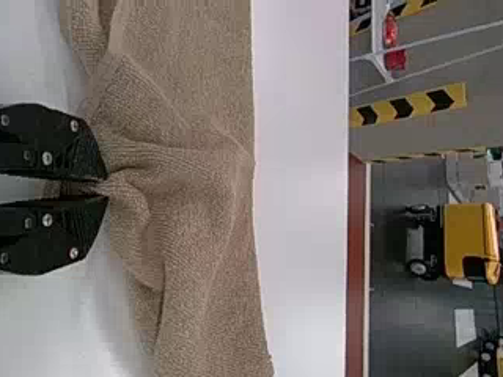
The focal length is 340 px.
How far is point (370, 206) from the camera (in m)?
2.873
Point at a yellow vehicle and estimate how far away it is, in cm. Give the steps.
Location: (470, 236)
Edge pixels: (452, 205), (454, 279)
Apparent span = √((454 - 452)² + (279 - 205)²) = 74 px
True span ≈ 71.9 cm
Distance from the camera = focal length · true span / apparent span = 340 · 71.9 / 74 = 330.4 cm
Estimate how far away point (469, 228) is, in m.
3.221
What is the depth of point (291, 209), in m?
0.379
